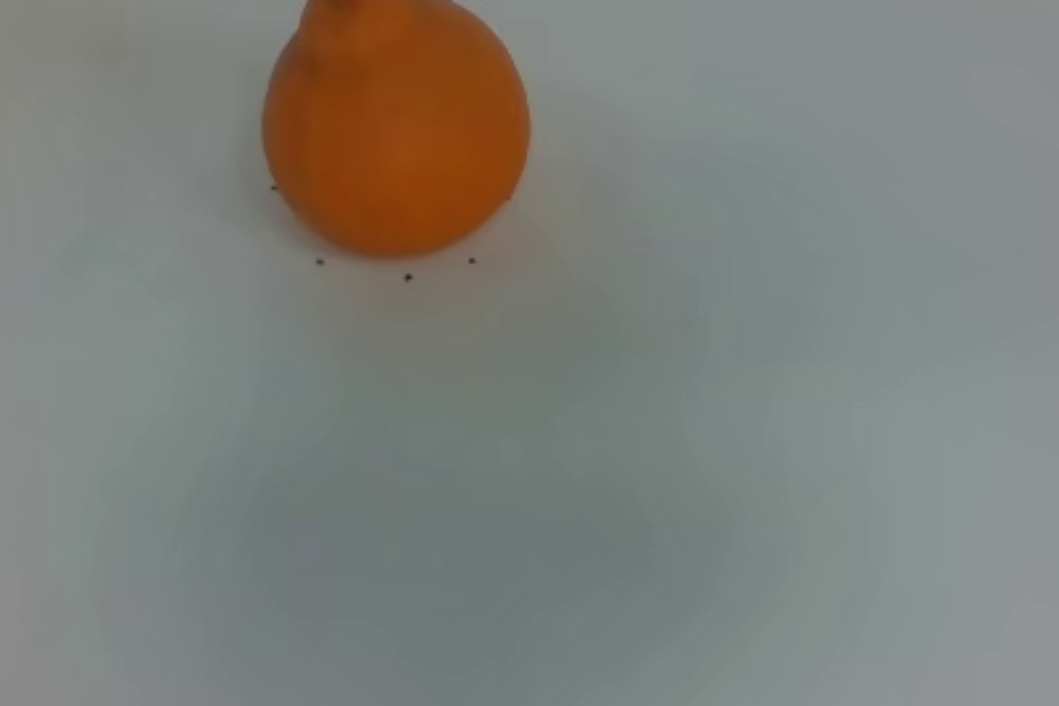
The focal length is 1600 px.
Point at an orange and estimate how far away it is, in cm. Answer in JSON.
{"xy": [399, 119], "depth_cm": 44.0}
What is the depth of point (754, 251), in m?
0.48
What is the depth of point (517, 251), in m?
0.48
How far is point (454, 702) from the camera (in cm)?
38.5
